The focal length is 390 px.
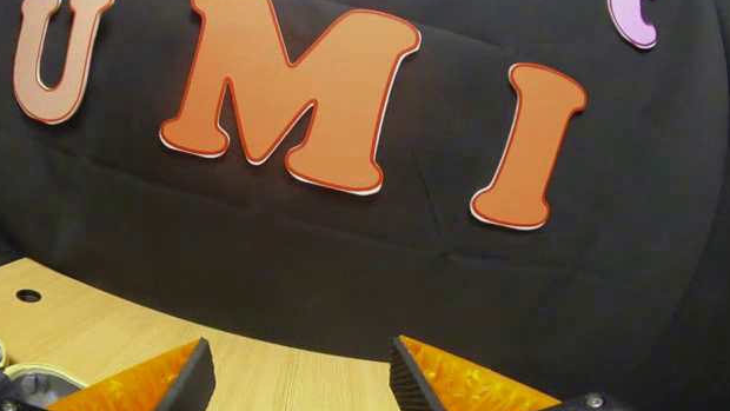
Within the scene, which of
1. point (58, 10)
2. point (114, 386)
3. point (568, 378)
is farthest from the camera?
point (568, 378)

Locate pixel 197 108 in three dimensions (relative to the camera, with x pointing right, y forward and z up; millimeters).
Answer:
(-258, 529, 169)

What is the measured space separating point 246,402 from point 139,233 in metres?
0.380

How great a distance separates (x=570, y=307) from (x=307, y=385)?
0.524m

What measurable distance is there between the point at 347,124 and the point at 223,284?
379 millimetres

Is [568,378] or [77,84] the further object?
[568,378]

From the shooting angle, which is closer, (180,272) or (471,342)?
(180,272)

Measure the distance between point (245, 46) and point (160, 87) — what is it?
162 mm

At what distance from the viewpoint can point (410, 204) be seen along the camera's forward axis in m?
0.586

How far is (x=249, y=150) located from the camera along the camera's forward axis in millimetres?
550

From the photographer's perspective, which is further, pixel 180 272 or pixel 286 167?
pixel 180 272

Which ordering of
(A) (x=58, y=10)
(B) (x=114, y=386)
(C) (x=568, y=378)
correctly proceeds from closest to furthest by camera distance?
(B) (x=114, y=386)
(A) (x=58, y=10)
(C) (x=568, y=378)

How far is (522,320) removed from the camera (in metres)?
0.665

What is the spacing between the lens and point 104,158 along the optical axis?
54.6 centimetres

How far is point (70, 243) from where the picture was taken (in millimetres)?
591

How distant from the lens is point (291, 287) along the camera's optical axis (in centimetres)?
62.7

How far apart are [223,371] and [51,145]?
576 millimetres

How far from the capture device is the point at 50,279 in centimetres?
57.7

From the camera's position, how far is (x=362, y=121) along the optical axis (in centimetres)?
54.5

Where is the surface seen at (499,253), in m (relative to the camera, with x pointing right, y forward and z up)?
(0.233, 0.619, -0.095)

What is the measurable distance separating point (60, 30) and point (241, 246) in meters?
0.598

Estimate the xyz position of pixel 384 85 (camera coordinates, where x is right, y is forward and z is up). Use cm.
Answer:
(3.3, 53.1, 19.8)

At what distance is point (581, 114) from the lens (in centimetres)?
55.9
